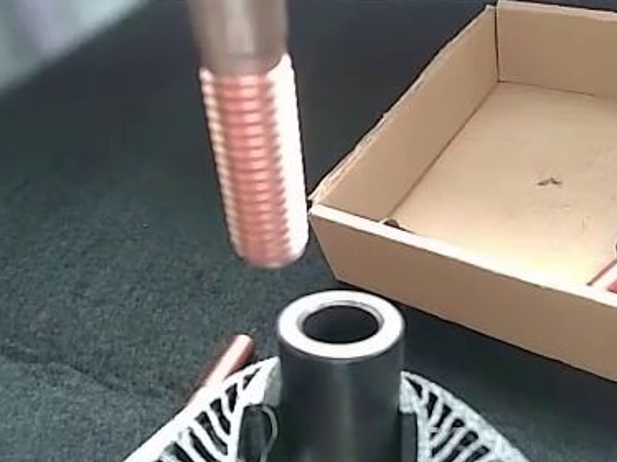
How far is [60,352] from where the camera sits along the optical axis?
33.8 centimetres

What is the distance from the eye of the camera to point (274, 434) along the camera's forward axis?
11.9 centimetres

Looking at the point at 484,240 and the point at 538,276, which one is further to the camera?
the point at 484,240

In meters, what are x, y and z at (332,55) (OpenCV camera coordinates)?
(0.015, -0.105, 0.457)

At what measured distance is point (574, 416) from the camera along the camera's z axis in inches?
9.75

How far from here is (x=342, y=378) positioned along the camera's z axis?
0.108 meters

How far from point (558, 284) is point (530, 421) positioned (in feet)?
0.165

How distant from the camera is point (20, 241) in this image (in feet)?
1.334

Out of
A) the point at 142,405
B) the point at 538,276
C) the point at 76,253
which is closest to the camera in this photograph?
the point at 538,276

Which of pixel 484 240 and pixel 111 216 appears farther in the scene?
pixel 111 216

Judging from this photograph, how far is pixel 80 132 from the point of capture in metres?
0.477

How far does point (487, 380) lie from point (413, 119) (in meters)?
0.125

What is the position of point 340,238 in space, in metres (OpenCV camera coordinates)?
(0.013, 0.003, 0.292)

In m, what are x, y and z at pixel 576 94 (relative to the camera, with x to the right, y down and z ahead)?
(0.132, -0.067, 0.367)

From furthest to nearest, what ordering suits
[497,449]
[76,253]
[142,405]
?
[76,253] > [142,405] > [497,449]

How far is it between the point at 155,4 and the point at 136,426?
0.394 m

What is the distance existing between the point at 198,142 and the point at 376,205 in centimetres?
14.9

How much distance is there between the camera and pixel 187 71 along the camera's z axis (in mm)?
502

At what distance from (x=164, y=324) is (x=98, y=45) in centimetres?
30.5

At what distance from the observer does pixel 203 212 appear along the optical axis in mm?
385

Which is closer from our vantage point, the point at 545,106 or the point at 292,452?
the point at 292,452

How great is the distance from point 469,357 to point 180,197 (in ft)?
0.618

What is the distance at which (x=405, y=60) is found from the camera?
43.2cm
